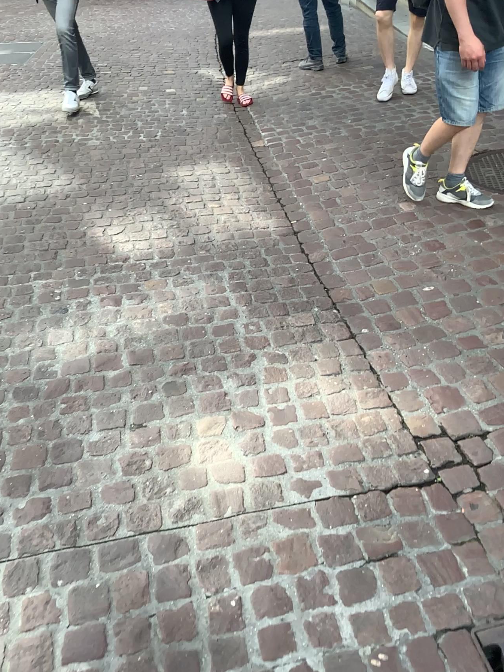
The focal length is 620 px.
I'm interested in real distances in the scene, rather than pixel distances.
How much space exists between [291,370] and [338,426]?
312 millimetres

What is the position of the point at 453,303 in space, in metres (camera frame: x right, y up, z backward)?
(0.80, 0.13, -2.48)

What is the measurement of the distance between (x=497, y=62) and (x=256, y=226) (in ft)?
4.32

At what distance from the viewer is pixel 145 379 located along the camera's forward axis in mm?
2202

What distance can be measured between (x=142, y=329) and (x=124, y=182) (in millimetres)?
1533

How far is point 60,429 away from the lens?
2.01 meters

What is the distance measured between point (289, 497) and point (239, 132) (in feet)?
10.6

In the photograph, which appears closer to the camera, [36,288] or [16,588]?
[16,588]

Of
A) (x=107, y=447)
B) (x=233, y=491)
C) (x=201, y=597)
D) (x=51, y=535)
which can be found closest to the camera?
(x=201, y=597)

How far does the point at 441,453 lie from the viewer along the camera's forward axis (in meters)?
1.89

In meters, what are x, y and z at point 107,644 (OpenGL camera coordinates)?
(-0.33, -0.70, -1.45)

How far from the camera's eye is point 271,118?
15.2 feet

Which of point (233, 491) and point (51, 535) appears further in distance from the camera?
point (233, 491)

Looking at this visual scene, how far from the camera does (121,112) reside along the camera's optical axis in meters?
4.91

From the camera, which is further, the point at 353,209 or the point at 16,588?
the point at 353,209

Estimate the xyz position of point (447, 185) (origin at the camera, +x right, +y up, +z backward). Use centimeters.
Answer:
(103, 79, -327)

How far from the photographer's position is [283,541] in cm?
166

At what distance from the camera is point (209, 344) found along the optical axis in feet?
7.76

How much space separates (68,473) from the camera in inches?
73.1

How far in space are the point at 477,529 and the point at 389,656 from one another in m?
0.43

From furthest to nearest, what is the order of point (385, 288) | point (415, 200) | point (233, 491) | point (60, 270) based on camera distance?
1. point (415, 200)
2. point (60, 270)
3. point (385, 288)
4. point (233, 491)

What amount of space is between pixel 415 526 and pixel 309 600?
360mm

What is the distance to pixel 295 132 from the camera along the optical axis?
4.31 metres
